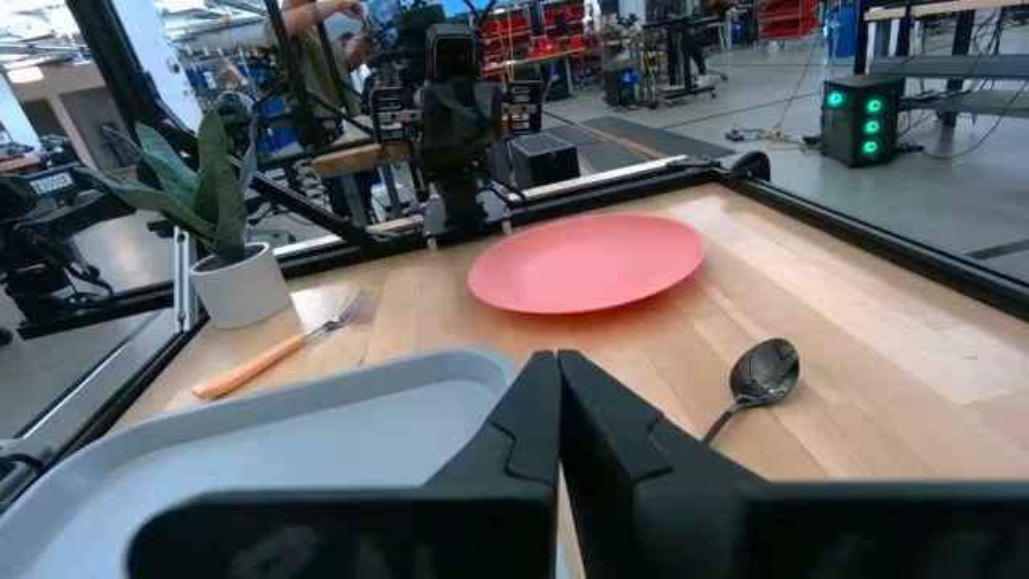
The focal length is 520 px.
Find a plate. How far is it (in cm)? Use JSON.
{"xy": [595, 262], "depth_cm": 58.6}
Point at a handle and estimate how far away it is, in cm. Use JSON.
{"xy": [230, 380], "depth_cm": 48.7}
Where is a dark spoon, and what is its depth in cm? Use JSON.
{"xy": [766, 370], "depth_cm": 34.5}
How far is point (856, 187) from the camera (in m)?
2.80
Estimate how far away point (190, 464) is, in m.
0.39
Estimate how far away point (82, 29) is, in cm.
59.2
